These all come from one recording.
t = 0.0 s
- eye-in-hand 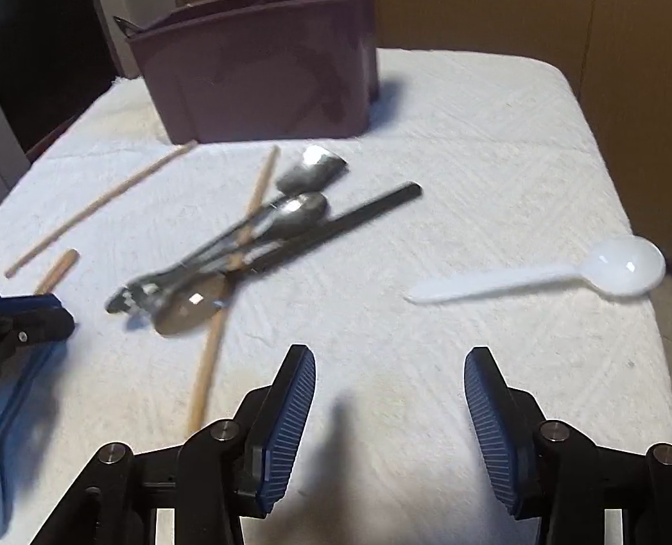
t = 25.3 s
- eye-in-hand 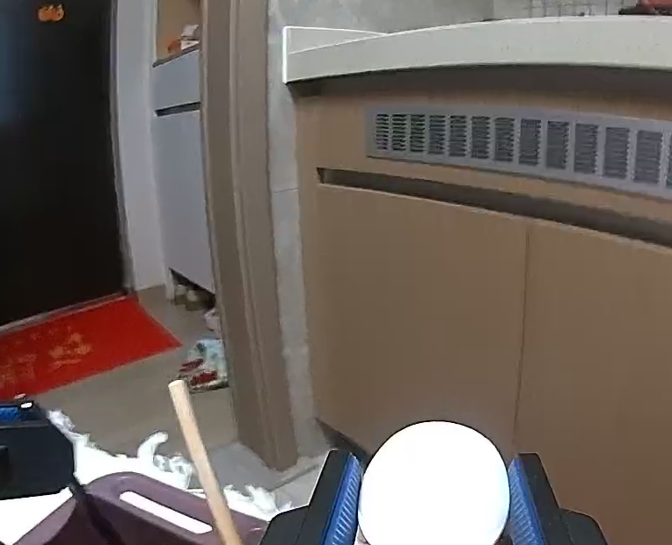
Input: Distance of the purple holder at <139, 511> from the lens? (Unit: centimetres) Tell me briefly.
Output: Around 17 cm.
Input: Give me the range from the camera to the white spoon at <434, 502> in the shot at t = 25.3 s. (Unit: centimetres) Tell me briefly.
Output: Close to 10 cm.
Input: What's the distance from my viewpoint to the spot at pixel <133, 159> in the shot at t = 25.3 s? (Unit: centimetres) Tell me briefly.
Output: Estimated at 211 cm.
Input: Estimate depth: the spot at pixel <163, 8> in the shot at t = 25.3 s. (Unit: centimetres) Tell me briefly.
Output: It's roughly 195 cm from the lens.
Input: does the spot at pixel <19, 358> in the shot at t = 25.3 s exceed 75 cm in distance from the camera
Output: yes
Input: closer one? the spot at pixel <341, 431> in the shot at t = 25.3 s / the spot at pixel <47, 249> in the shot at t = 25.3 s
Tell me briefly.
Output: That would be the spot at pixel <341, 431> in the shot at t = 25.3 s.
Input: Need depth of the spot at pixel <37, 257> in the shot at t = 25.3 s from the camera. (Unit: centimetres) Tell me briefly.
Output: Roughly 205 cm.
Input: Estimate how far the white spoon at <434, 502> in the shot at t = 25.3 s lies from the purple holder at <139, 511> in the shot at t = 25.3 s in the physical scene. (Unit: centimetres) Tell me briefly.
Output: Best guess: 12 cm.
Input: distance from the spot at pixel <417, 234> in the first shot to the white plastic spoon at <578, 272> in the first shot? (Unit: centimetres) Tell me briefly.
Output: They're about 9 cm apart.
